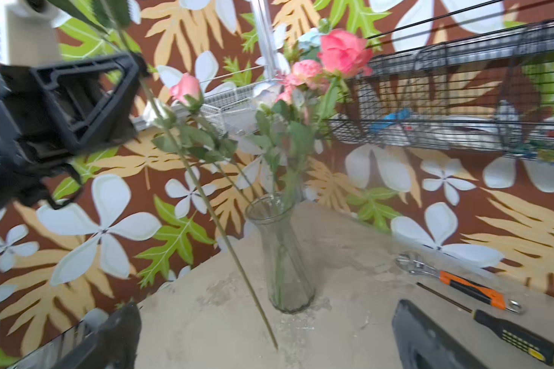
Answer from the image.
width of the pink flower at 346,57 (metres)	0.066
